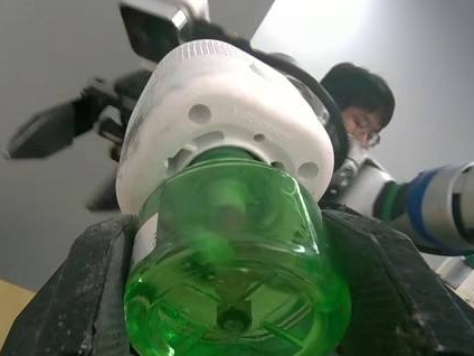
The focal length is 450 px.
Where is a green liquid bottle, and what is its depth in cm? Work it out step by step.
Location: (238, 301)
Endpoints: (126, 308), (324, 237)
Apparent span = sqrt((324 - 126)**2 + (308 - 237)**2) = 210 px
Physical span ~ 3.9 cm
Depth = focal length * physical span / apparent span = 450 * 3.9 / 210 = 8.4 cm
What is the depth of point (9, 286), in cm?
52.8
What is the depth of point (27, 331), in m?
0.063
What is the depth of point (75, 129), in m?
0.245
